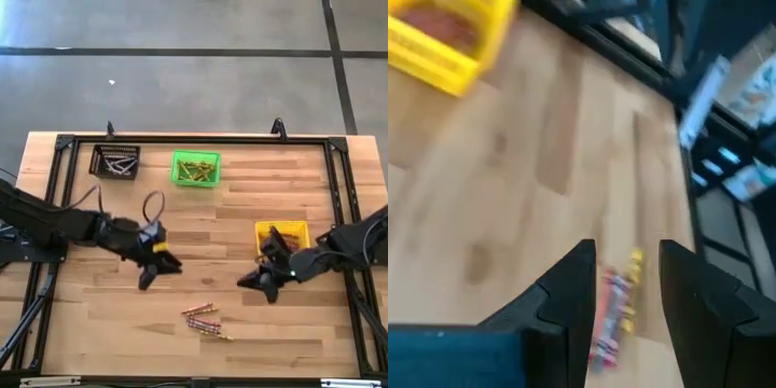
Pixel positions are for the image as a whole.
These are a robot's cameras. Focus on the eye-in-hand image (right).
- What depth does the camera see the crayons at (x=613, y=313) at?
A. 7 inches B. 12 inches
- B
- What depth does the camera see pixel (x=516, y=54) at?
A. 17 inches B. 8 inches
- A
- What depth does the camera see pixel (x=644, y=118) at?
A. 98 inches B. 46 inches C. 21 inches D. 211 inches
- C
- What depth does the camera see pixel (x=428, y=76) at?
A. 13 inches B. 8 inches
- A
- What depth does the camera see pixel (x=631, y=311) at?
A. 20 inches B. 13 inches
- B
